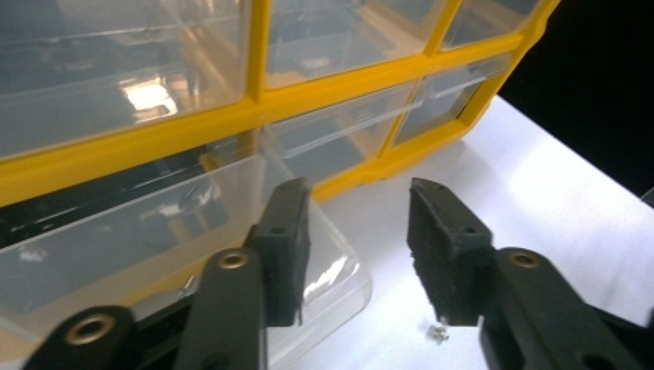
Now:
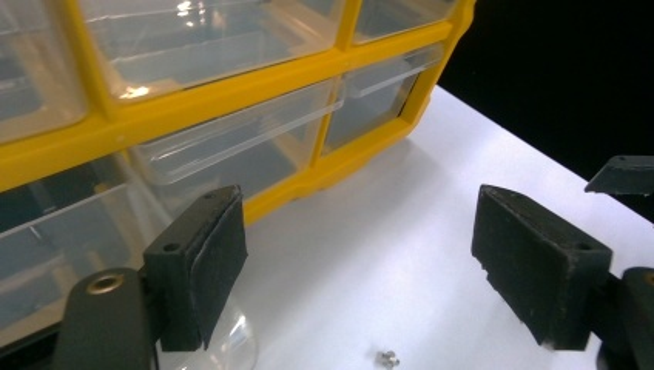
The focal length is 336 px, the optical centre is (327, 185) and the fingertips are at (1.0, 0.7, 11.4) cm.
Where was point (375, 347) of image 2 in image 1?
[427, 322]
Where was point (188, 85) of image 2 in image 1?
[311, 78]
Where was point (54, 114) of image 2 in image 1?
[224, 94]
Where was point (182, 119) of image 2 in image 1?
[303, 106]
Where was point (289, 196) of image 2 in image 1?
[356, 182]
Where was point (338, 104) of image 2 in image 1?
[418, 103]
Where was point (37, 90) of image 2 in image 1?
[202, 73]
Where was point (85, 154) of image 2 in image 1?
[237, 127]
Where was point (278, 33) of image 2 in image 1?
[370, 36]
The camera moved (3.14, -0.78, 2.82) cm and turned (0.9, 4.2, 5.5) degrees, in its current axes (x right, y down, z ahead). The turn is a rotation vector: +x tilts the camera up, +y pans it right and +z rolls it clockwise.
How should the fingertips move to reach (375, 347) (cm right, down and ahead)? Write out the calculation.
Same point in image 1: (427, 322)
Lens distortion: small
Corrected for the turn = (427, 322) rotated by (-0.9, -4.2, -5.5) degrees = (414, 316)
Parallax in x = 414 − 375 = 39 px
Pixels from centre = 414 − 327 = 87 px
Depth = (focal length × move right − pixels from centre × move ahead) / parallax = (336 × 3.14 − 87 × 2.82) / 39 = (1055.04 − 245.34) / 39 = 809.7 / 39 = 20.8 cm
Right of the camera = (x − centre x) × depth / focal length = (375 − 327) × 20.8 / 336 = 3.0 cm
Down from the camera = (y − centre y) × depth / focal length = (347 − 185) × 20.8 / 336 = 10.0 cm
From the fingertips = (right, down, depth) − fingertips = (3.0, 10.0, 20.8) − (1.0, 0.7, 11.4) = (2.0, 9.3, 9.4) cm
Between the fingers? no
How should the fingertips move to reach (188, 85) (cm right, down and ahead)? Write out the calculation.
Same point in image 1: (311, 78)
Lens distortion: small
Corrected for the turn = (311, 78) rotated by (-0.9, -4.2, -5.5) degrees = (276, 86)
Parallax in x = 276 − 188 = 88 px
Pixels from centre = 276 − 327 = -51 px
Depth = (focal length × move right − pixels from centre × move ahead) / parallax = (336 × 3.14 − (-51) × 2.82) / 88 = (1055.04 − (-143.82)) / 88 = 1198.86 / 88 = 13.6 cm
Right of the camera = (x − centre x) × depth / focal length = (188 − 327) × 13.6 / 336 = -5.6 cm
Down from the camera = (y − centre y) × depth / focal length = (85 − 185) × 13.6 / 336 = -4.0 cm
From the fingertips = (right, down, depth) − fingertips = (-5.6, -4.0, 13.6) − (1.0, 0.7, 11.4) = (-6.6, -4.7, 2.2) cm
Between the fingers? no
